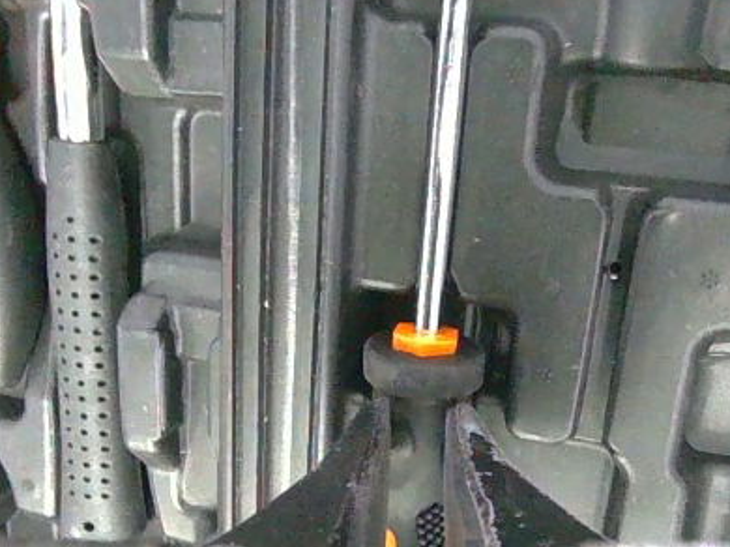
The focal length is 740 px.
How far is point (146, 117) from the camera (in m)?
0.144
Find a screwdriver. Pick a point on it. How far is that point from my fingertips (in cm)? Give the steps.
Where the fingertips would meet: at (418, 422), depth ≈ 14.9 cm
Screwdriver: at (102, 491), depth ≈ 17.2 cm
Ahead = object depth - fingertip depth = 17.2 - 14.9 = 2.3 cm
Right of the fingertips ≈ -7.5 cm
Down from the fingertips ≈ 1.9 cm
Distance = √(ahead² + right² + down²) = √(2.3² + (-7.5)² + 1.9²) = 8.1 cm
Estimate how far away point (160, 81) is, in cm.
13.5
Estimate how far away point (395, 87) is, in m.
0.125
